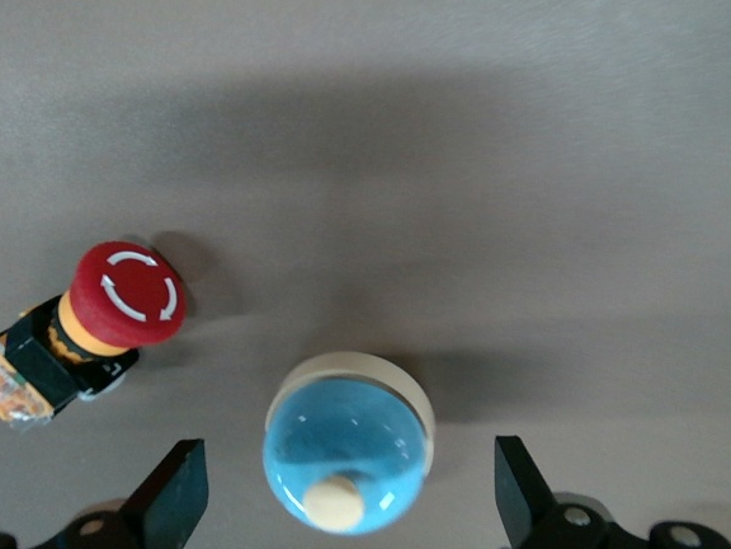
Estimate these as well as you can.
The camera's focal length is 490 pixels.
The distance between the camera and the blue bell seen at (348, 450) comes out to 16.0 centimeters.
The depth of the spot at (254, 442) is 20.8 centimeters.
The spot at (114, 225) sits 18.1 centimeters from the camera.
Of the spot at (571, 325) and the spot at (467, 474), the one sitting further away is the spot at (467, 474).
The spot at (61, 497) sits 23.7 centimeters from the camera.
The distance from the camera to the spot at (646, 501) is 18.7 centimeters.
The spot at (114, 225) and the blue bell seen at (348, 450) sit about 11.6 centimeters from each other.
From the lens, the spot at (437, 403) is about 18.8 centimeters away.
